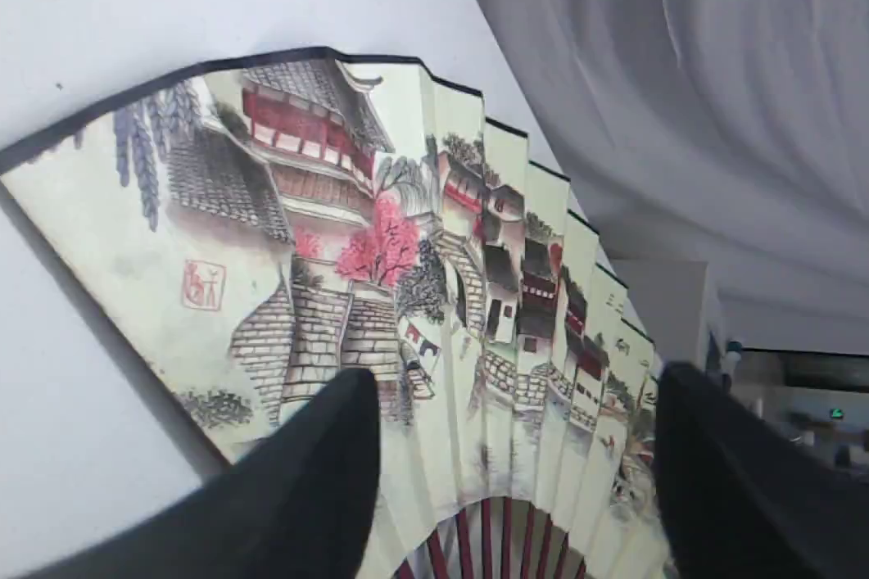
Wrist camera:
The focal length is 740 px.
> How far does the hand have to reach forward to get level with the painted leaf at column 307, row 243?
Roughly 14.2 centimetres ahead of the tips.
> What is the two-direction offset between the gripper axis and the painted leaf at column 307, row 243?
You'd move 7.2 centimetres left and 2.1 centimetres down.
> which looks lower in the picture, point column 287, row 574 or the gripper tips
Point column 287, row 574 is lower in the picture.
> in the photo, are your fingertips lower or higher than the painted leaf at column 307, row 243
In the photo, the fingertips appear lower than the painted leaf at column 307, row 243.
